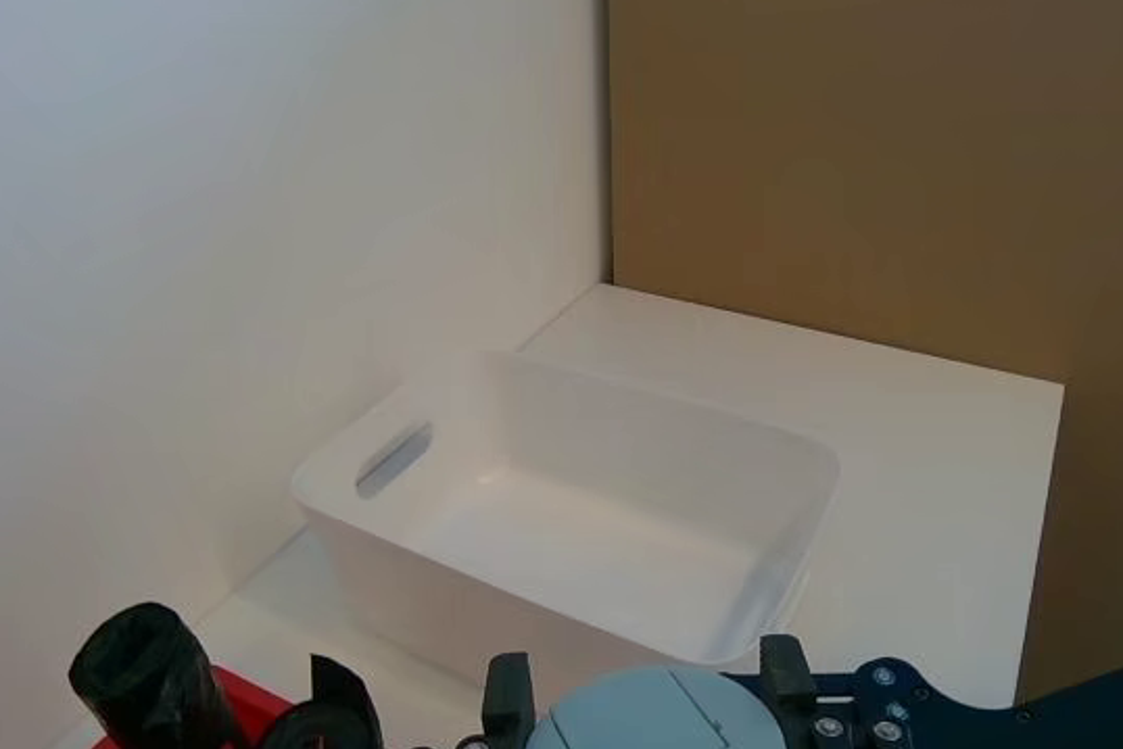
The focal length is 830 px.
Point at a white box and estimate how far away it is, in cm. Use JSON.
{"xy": [598, 524], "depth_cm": 62.0}
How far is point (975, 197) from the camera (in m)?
0.71
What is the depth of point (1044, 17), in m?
0.62
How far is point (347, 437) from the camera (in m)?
0.53
